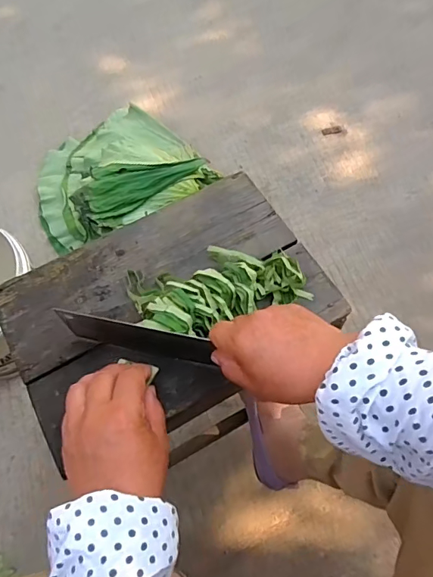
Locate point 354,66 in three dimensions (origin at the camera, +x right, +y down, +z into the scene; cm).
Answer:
(45.7, -73.5, 147.2)

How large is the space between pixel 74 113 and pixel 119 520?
1.27m

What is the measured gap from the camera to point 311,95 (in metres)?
1.40

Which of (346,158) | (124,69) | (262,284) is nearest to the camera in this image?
(262,284)

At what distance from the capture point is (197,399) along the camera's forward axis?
1.565ft

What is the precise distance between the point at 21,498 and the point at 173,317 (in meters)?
0.68

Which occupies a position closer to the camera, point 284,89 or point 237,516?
point 237,516

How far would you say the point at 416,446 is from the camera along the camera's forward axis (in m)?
0.31

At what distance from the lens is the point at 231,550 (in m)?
0.83

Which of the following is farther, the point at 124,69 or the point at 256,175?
the point at 124,69

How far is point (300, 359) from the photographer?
357 millimetres

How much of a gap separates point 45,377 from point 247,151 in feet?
3.15

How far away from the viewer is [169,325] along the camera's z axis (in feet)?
1.55

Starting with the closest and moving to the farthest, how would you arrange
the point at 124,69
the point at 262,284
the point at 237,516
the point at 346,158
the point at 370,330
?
1. the point at 370,330
2. the point at 262,284
3. the point at 237,516
4. the point at 346,158
5. the point at 124,69

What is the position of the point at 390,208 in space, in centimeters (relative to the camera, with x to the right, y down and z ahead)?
(45.9, -21.0, 117.2)

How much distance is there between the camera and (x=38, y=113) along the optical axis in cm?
131.4

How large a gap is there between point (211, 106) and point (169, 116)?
140mm

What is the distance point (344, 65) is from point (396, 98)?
229mm

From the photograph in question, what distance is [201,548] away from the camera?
2.722 ft

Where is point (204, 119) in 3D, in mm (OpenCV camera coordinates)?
(-35, -507, 1335)

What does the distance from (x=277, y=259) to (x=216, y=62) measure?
47.09 inches

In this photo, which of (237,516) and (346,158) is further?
(346,158)

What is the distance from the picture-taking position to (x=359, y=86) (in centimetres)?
141.3
